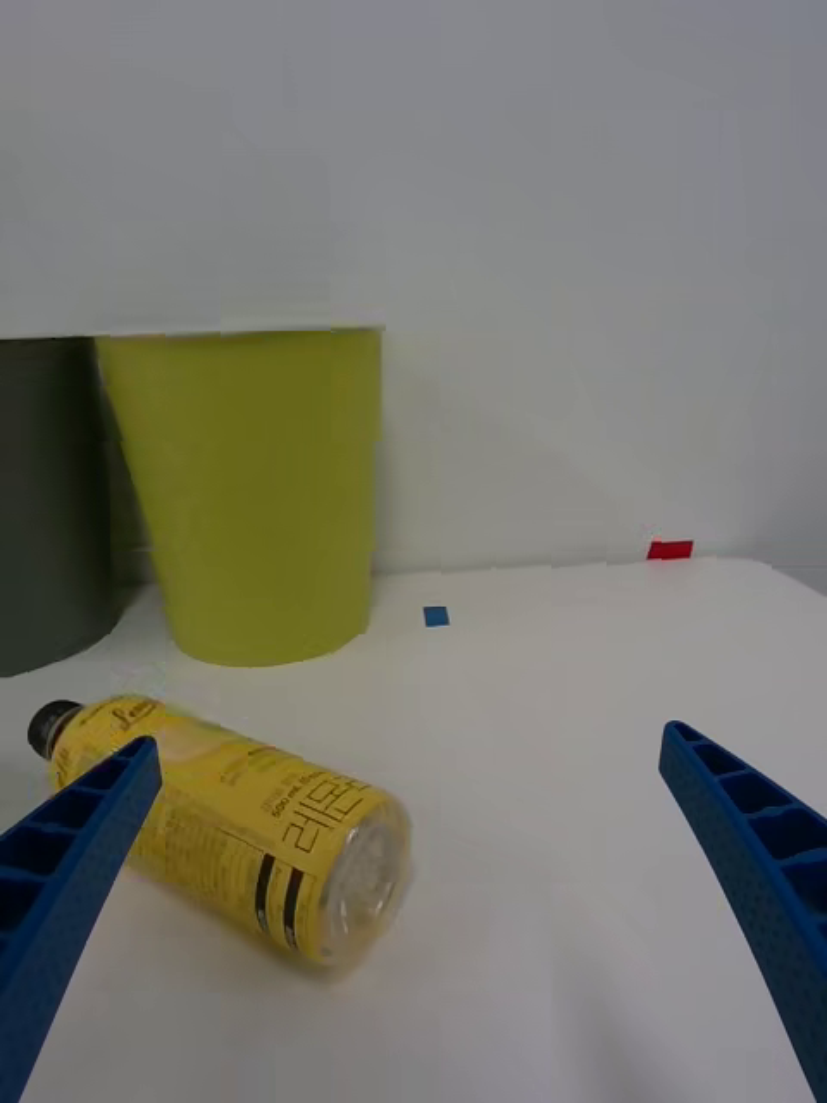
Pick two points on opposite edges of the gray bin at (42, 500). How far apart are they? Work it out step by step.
Actual size ≈ 22.5 cm
Edges: (58, 340), (58, 659)
Size in pixels = 659 - 340 = 319 px
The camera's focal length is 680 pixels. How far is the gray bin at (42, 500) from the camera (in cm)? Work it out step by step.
Depth = focal length · actual size / size in pixels = 680 · 22.5 / 319 = 48.0 cm
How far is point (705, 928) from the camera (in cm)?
26.8
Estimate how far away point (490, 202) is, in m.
0.539
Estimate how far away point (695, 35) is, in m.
0.509
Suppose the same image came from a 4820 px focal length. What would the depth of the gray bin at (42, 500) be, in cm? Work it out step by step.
Depth = focal length · actual size / size in pixels = 4820 · 22.5 / 319 = 340.0 cm
